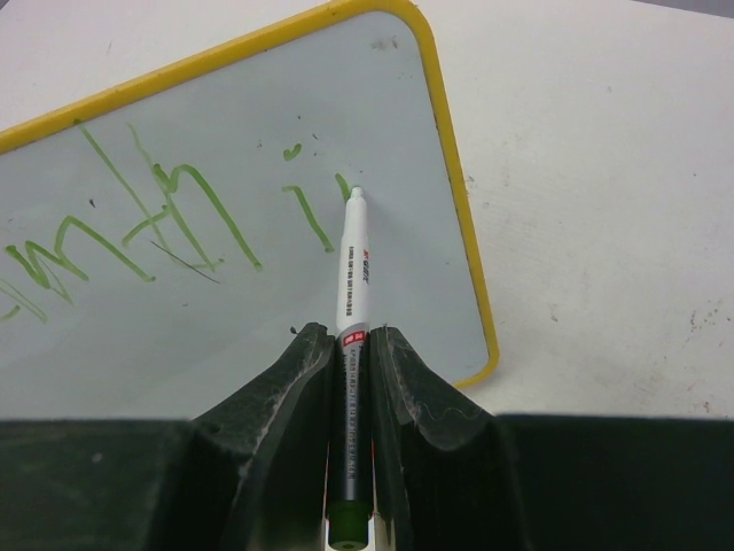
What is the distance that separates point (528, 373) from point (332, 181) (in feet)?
0.604

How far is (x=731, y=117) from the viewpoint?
0.347 m

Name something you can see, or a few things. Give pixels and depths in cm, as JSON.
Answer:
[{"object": "white marker", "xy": [354, 270], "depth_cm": 15.8}]

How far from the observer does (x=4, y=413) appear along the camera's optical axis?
9.79 inches

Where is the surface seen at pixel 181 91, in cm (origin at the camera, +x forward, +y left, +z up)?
(16.4, 6.2, 6.1)

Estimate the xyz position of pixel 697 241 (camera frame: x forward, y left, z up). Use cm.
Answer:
(31.6, -21.1, 2.2)

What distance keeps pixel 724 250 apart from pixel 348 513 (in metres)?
0.316

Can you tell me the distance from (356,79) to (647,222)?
0.810 feet

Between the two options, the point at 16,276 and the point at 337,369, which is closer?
the point at 337,369

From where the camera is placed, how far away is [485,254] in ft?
1.117

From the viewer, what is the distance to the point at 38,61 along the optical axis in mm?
526

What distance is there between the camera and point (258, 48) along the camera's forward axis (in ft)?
0.526

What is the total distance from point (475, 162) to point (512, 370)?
0.513 ft

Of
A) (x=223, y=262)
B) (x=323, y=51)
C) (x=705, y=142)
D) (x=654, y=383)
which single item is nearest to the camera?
(x=323, y=51)

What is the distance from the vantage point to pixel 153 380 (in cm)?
24.9

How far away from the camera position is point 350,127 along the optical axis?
0.598 feet

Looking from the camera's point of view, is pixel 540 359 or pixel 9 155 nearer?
pixel 9 155

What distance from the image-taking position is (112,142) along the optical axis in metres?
0.171
